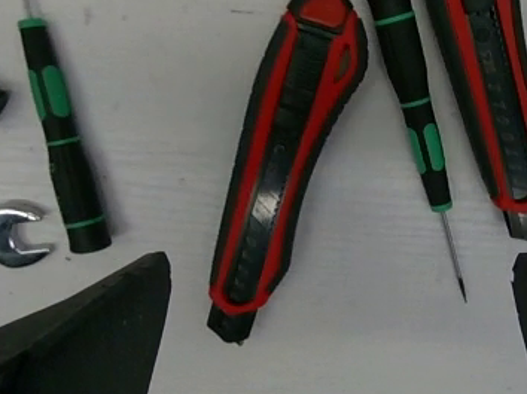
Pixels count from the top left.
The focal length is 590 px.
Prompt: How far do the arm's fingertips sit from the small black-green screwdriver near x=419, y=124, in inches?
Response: around 4.3 inches

